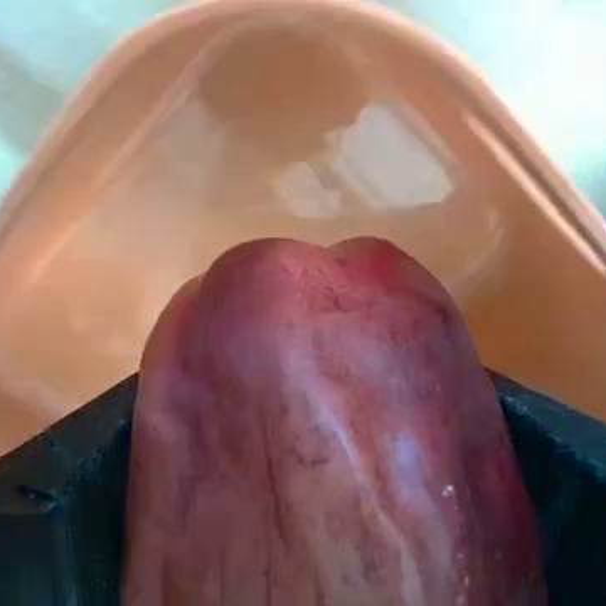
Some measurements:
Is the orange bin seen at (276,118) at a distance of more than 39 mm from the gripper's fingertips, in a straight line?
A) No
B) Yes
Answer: B)
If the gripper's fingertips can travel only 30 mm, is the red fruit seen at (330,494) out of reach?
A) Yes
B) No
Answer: A)
